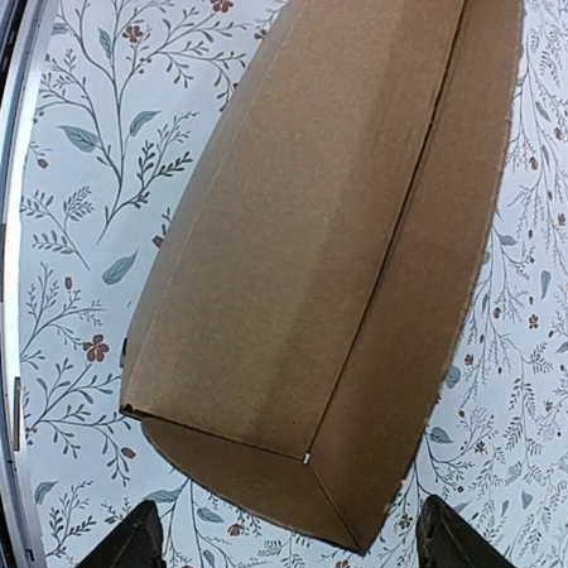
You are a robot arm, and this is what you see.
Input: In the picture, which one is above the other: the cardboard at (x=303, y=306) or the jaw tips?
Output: the cardboard at (x=303, y=306)
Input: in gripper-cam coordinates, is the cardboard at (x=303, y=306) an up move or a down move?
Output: up
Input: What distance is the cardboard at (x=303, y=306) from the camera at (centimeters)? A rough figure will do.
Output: 13
